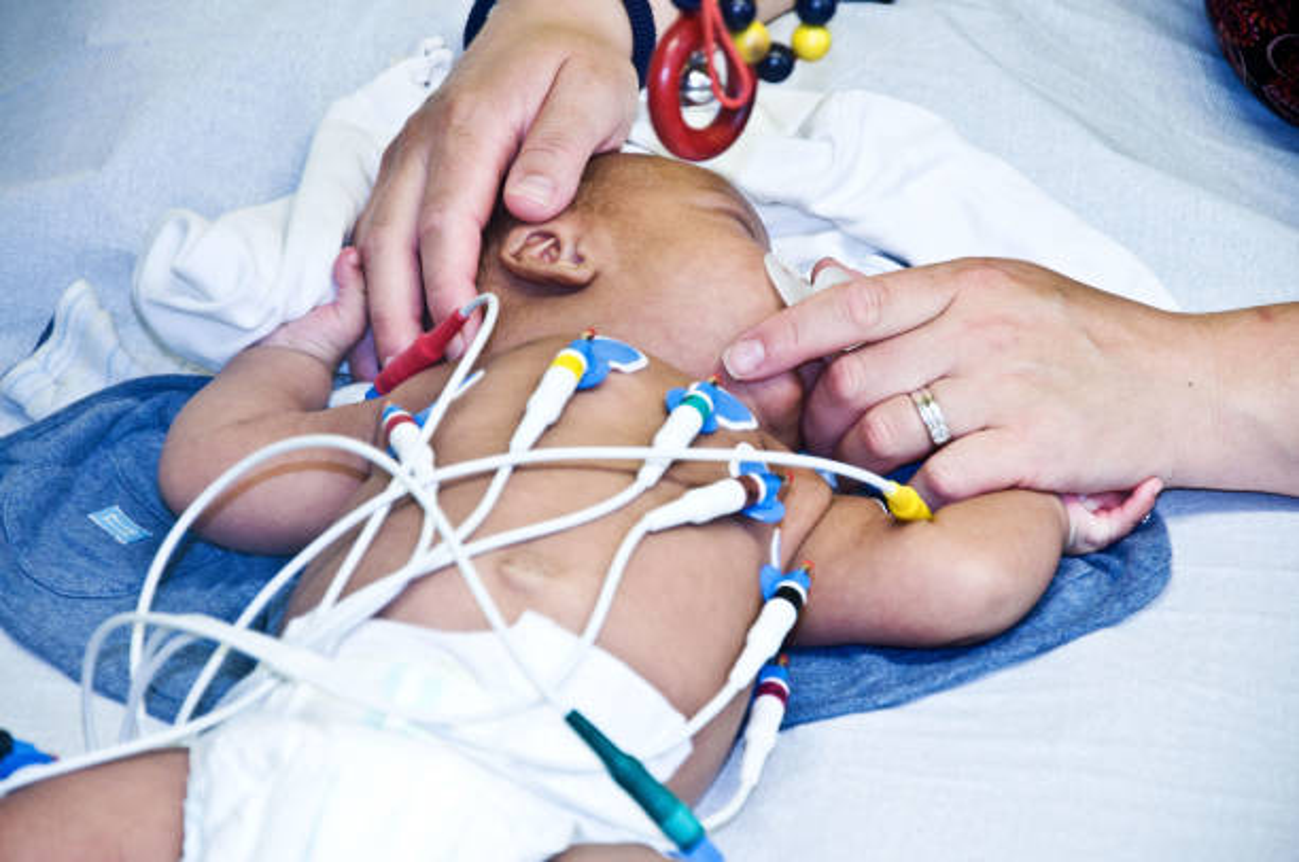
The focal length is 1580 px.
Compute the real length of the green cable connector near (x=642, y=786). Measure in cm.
Approximately 4.4 cm.
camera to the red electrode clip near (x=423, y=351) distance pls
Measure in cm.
50.0 cm from the camera.
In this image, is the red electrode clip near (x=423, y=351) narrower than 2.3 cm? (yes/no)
yes
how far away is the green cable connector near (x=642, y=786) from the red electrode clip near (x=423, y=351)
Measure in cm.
Just about 18.0 cm.
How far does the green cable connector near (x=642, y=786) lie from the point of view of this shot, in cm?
I'd say 37.5 cm.
